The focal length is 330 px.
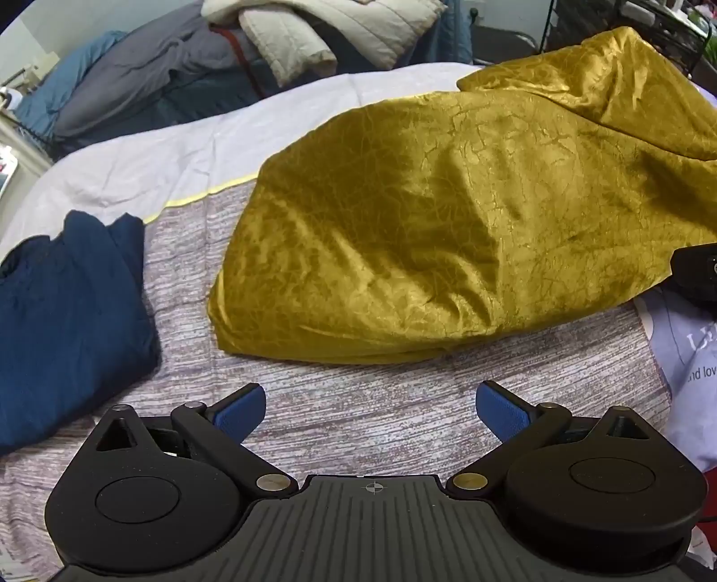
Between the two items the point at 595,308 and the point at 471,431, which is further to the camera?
the point at 471,431

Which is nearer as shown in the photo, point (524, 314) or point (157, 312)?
point (524, 314)

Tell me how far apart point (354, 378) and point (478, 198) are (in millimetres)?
201

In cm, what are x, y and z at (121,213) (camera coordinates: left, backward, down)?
(40.6, -42.0, -14.8)

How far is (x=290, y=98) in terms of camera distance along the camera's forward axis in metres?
0.465

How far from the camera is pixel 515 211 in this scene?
20.0 cm

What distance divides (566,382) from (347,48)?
710mm

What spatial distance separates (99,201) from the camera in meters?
0.419

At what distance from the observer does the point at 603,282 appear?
0.202 metres

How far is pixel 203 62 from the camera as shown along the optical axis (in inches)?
23.95

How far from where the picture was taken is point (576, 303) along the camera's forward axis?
21.0cm

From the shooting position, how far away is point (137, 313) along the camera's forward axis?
32.2 centimetres

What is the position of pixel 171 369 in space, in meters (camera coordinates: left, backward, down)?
(0.227, -0.329, 0.074)

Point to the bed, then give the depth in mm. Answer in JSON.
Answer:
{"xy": [358, 403], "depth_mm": 310}

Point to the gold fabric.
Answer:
[448, 233]

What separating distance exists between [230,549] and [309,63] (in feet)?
2.456

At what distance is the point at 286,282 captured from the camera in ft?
0.929

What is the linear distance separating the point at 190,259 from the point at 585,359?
473mm

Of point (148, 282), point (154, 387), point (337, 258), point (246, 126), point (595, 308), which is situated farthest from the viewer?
point (246, 126)
